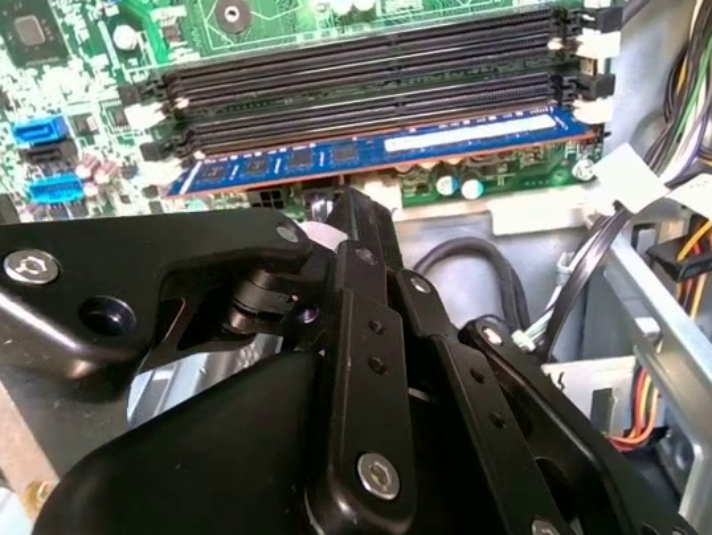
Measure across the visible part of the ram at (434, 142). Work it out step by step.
Real span ≈ 13.5 cm
Edge pixels: (172, 182), (579, 121)
Apparent span = √((579 − 172)² + (182 − 121)²) = 412 px
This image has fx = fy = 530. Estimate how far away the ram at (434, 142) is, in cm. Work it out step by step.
Distance = focal length × real span ÷ apparent span = 530 × 13.5 ÷ 412 = 17.4 cm
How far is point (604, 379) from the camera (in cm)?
19.7
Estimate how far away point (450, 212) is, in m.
0.221
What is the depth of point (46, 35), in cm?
18.0
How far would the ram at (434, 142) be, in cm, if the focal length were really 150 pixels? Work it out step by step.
Distance = focal length × real span ÷ apparent span = 150 × 13.5 ÷ 412 = 4.9 cm
